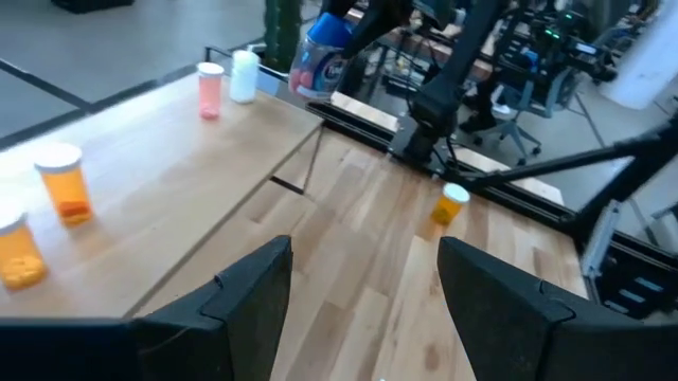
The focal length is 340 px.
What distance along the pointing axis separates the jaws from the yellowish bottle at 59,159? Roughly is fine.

135 millimeters

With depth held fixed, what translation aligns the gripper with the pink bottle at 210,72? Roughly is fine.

left 160 millimeters, then up 52 millimeters

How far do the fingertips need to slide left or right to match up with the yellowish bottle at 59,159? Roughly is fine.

left 208 millimeters

